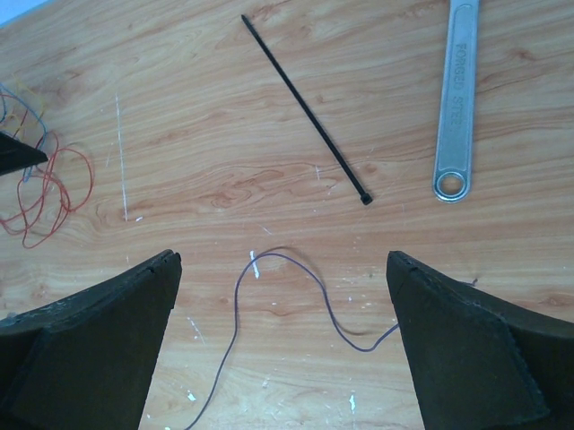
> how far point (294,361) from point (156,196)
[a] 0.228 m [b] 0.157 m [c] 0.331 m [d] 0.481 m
[a] 0.228 m
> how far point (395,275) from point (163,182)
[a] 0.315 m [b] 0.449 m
[a] 0.315 m
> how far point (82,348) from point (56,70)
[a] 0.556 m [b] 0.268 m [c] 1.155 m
[a] 0.556 m
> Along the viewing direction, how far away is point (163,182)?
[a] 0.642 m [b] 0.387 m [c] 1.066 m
[b] 0.387 m
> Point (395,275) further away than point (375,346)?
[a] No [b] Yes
[a] No
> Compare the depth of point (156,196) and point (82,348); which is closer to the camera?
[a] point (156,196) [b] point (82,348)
[b] point (82,348)
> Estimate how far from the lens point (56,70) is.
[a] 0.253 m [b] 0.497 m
[b] 0.497 m
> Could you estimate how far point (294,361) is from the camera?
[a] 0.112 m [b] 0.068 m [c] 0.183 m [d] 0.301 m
[d] 0.301 m
